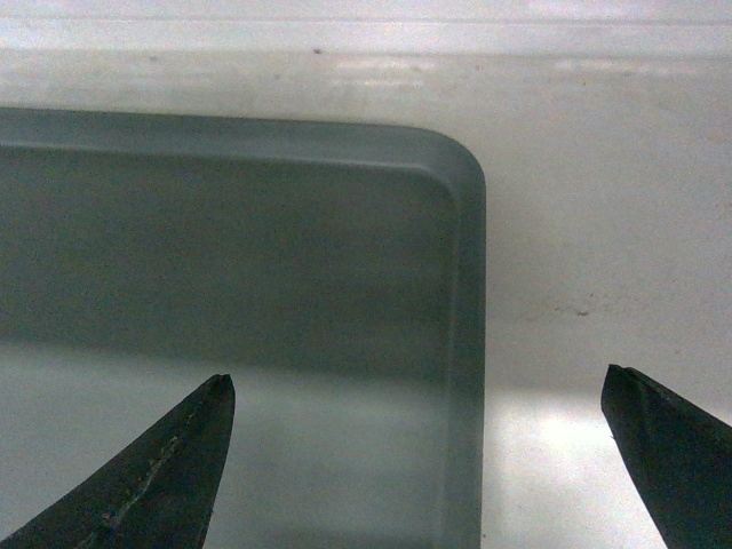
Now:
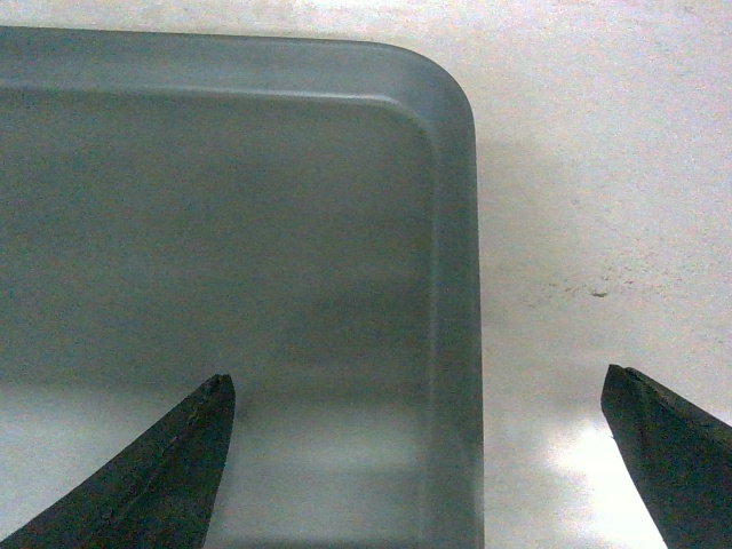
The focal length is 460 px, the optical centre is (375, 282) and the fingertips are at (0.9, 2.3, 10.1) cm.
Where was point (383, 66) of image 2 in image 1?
[419, 145]
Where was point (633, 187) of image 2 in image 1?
[612, 234]
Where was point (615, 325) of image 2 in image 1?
[596, 338]
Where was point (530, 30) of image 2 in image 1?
[535, 120]
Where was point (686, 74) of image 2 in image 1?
[660, 152]
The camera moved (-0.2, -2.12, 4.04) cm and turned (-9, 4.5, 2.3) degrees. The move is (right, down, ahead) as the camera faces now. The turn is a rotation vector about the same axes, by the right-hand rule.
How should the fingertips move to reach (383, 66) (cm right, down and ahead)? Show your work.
In image 1: (419, 145)
Lens distortion: small
Without the rotation = (419, 145) rotated by (9, -4.5, -2.3) degrees = (377, 61)
Shift in x = 377 - 383 = -6 px, too small to triangulate
Estimated depth ≈ 14.8 cm
Right of the camera = (x - centre x) · depth / focal length = (383 - 375) · 14.8 / 460 = 0.3 cm
Down from the camera = (y - centre y) · depth / focal length = (66 - 282) · 14.8 / 460 = -6.9 cm
From the fingertips = (right, down, depth) - fingertips = (0.3, -6.9, 14.8) - (0.9, 2.3, 10.1) = (-0.6, -9.2, 4.7) cm
Between the fingers? no
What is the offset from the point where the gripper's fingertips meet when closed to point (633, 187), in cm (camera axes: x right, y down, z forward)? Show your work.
In image 1: (612, 234)
Lens distortion: small
Without the rotation = (612, 234) rotated by (9, -4.5, -2.3) degrees = (571, 153)
Shift in x = 571 - 633 = -62 px
Pixels from centre = 571 - 375 = 196 px
Depth = (focal length · move right - pixels from centre · move ahead) / shift = (460 · (-0.2) - 196 · 4.04) / (-62) = (-92 - 791.84) / (-62) = -883.84 / (-62) = 14.3 cm
Right of the camera = (x - centre x) · depth / focal length = (633 - 375) · 14.3 / 460 = 8.0 cm
Down from the camera = (y - centre y) · depth / focal length = (187 - 282) · 14.3 / 460 = -3.0 cm
From the fingertips = (right, down, depth) - fingertips = (8.0, -3.0, 14.3) - (0.9, 2.3, 10.1) = (7.1, -5.3, 4.2) cm
Between the fingers? no
